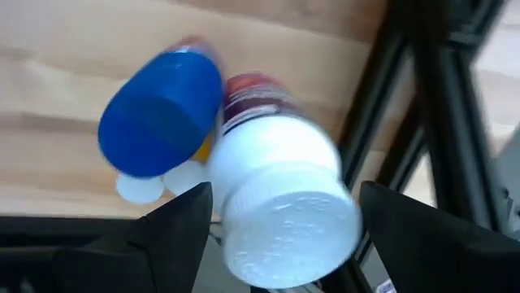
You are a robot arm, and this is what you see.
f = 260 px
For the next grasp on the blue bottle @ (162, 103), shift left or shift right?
left

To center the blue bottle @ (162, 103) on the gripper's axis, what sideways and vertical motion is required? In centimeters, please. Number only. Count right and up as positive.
[-5.2, 3.5]

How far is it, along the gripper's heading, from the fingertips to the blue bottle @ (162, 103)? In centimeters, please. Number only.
1.1

